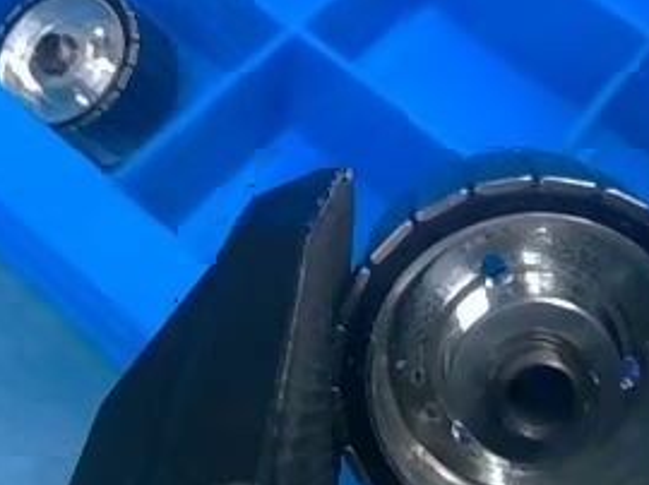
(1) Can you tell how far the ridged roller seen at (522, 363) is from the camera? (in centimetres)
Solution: around 8.1 cm
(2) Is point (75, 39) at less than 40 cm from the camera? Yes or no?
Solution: yes
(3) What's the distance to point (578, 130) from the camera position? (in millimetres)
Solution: around 184 mm
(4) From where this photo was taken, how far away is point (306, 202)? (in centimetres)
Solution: around 8.7 cm
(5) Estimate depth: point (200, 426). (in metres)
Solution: around 0.065 m
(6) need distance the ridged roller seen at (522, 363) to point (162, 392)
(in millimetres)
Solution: around 30 mm
